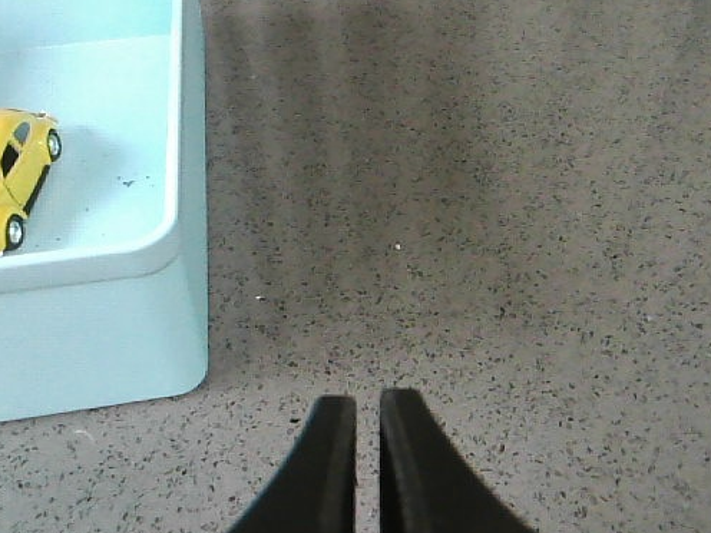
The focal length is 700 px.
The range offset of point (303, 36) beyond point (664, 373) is 199 mm.
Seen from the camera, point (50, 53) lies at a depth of 492 mm.
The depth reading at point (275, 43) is 497 mm.
